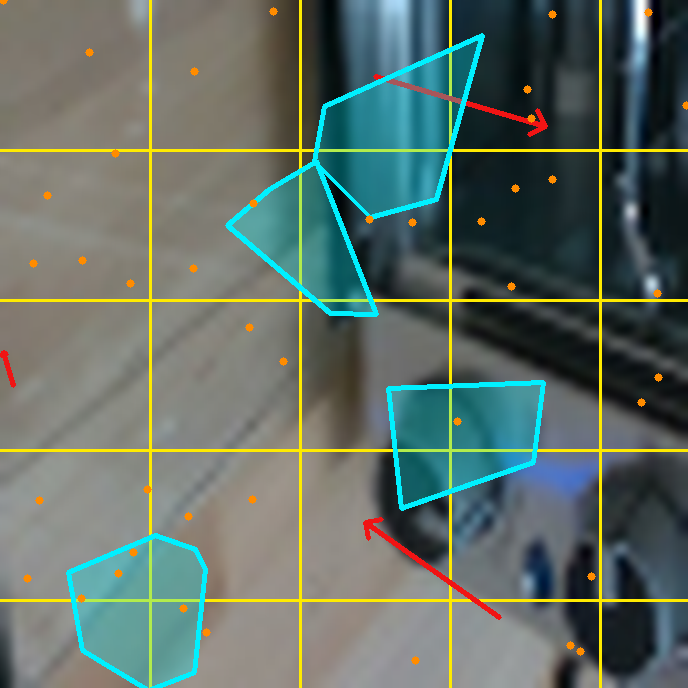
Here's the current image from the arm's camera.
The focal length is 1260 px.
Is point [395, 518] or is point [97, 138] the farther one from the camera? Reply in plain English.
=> I'd go with point [395, 518].
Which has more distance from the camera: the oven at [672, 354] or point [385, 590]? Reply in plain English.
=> Point [385, 590] is more distant.
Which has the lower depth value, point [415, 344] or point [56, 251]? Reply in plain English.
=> Point [56, 251].
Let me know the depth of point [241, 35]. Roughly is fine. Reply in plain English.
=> Point [241, 35] sits about 36 centimetres away.
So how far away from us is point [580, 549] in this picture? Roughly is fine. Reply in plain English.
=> 35 centimetres or so.
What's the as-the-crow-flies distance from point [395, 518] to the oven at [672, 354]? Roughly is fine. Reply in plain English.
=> I get 9 centimetres.
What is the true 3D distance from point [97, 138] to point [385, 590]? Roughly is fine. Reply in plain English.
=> About 21 centimetres apart.
